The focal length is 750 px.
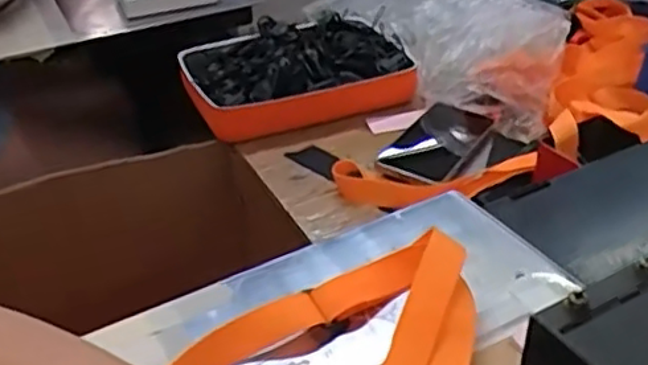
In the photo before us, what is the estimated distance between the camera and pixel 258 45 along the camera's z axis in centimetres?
92.9

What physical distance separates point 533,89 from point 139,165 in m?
0.446

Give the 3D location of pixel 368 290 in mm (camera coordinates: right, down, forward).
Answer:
(29, 70, 492)

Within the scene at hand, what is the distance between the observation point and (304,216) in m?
0.742

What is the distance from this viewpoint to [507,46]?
864 mm

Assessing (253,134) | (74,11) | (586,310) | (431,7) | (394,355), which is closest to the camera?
(586,310)

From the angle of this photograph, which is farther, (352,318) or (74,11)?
(74,11)

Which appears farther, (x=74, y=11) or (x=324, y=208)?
(x=74, y=11)

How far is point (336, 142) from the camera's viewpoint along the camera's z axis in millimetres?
852

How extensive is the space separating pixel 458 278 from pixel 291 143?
16.17 inches

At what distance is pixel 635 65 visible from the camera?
0.862 metres

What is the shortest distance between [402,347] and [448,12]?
0.586 meters

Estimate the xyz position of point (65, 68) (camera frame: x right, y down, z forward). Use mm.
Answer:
(-447, -198, 1290)

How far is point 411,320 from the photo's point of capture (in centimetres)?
44.5

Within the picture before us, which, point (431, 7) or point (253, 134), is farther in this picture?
point (431, 7)

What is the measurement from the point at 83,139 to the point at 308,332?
2.628ft

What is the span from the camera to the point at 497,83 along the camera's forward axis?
0.843 m

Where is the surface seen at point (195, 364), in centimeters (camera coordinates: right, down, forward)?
(-7.6, 10.6, 44.5)

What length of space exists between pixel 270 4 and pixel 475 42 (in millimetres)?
327

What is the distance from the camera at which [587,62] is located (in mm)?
868

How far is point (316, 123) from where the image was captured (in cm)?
86.3

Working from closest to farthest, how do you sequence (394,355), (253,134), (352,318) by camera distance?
(394,355) → (352,318) → (253,134)

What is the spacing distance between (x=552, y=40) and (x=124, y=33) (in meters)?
0.532
